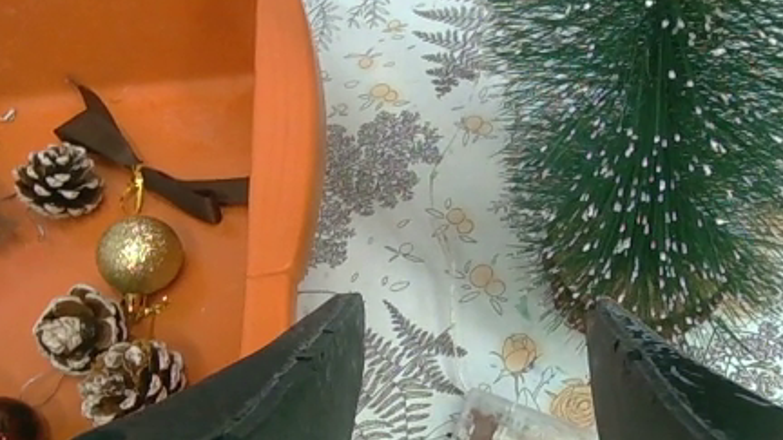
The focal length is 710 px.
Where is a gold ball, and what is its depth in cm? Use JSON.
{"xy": [142, 252], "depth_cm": 32.5}
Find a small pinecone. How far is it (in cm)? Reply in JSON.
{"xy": [57, 183], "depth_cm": 34.3}
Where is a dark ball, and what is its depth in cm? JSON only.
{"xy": [0, 422], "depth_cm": 29.3}
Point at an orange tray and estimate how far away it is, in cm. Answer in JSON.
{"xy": [162, 2], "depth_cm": 36.8}
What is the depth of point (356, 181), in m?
0.385
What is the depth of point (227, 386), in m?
0.093
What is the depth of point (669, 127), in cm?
22.0
